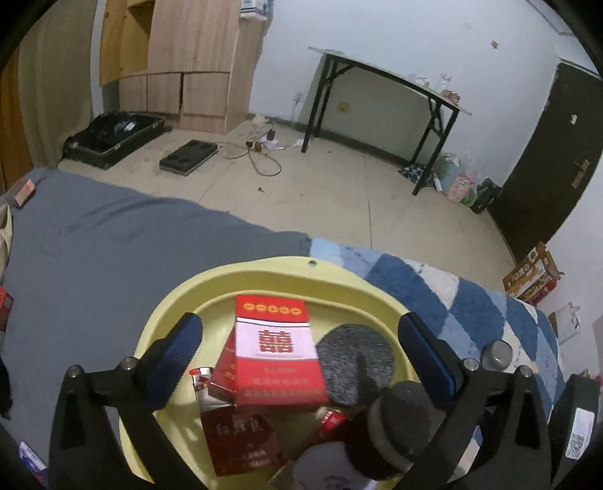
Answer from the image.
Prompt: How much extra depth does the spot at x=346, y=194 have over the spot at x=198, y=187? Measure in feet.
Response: 0.8

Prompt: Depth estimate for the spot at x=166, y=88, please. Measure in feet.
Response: 3.8

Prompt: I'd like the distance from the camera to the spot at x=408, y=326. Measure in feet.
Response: 0.3

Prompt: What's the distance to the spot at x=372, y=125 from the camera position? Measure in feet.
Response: 5.3

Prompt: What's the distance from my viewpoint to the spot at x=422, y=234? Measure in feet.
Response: 3.9

